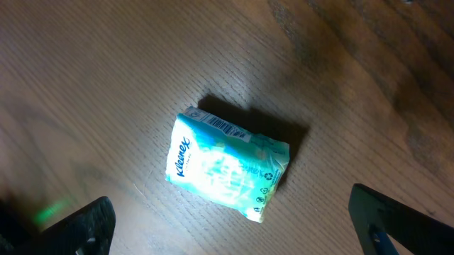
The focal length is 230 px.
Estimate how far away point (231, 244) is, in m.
0.20
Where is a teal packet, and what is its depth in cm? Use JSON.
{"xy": [228, 162], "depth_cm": 13.4}
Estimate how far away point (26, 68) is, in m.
0.22
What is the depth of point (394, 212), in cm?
7.0
